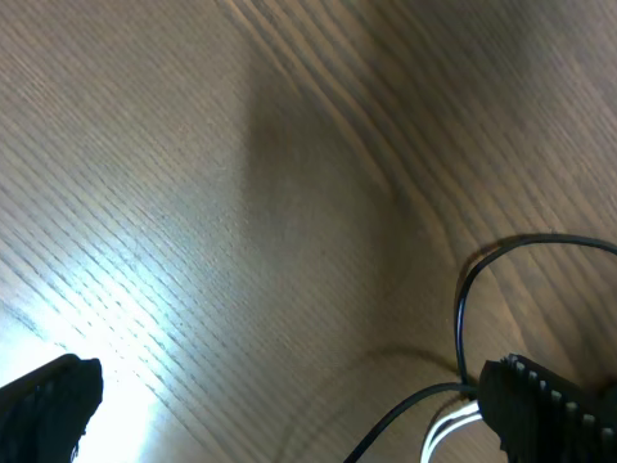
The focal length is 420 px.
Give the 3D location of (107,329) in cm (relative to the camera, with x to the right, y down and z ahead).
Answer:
(-11.1, 5.4, 22.6)

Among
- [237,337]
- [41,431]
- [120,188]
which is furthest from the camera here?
[237,337]

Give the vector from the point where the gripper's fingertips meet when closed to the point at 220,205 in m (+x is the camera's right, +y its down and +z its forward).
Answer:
(-0.045, -0.048, 0.135)

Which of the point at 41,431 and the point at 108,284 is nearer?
the point at 41,431

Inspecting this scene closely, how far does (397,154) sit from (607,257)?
0.161 m

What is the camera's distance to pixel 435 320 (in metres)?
0.261

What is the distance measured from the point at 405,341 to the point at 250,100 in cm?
16.9

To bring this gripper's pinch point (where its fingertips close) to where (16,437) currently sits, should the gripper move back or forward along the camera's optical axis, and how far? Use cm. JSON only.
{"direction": "back", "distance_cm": 2.5}

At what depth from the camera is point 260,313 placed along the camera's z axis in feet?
0.789

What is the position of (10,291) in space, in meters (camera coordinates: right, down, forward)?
(-0.158, 0.032, 0.215)

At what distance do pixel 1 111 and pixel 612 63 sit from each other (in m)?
0.353

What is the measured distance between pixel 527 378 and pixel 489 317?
0.644ft

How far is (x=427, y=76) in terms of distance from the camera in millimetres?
244

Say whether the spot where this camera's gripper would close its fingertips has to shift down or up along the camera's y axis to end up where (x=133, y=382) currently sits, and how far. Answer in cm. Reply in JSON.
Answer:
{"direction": "down", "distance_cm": 5.2}

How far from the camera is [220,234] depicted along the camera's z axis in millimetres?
232

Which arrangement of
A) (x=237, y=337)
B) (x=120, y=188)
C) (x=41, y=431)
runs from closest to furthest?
1. (x=41, y=431)
2. (x=120, y=188)
3. (x=237, y=337)

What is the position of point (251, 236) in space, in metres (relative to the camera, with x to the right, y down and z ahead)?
(-0.032, 0.002, 0.235)

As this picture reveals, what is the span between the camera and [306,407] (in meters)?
0.252

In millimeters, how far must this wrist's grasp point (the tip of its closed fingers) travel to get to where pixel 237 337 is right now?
152

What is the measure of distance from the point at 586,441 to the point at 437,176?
19.6 cm

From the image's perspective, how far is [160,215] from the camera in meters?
0.225

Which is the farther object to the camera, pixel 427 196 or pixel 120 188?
pixel 427 196

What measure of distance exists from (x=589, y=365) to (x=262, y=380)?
0.220 metres

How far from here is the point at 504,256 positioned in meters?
0.265

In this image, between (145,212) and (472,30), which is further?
(472,30)

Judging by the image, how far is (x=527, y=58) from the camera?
0.253 m

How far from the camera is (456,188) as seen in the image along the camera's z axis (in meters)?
0.254
